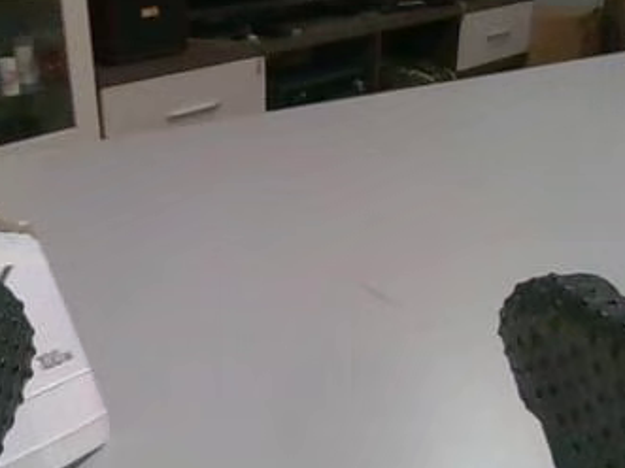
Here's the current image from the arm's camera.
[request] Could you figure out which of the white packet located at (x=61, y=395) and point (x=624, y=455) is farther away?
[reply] Farther: the white packet located at (x=61, y=395)
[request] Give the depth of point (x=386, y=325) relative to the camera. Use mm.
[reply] It's roughly 394 mm from the lens.
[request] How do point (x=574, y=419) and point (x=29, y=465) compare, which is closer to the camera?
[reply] Point (x=574, y=419), it seems.
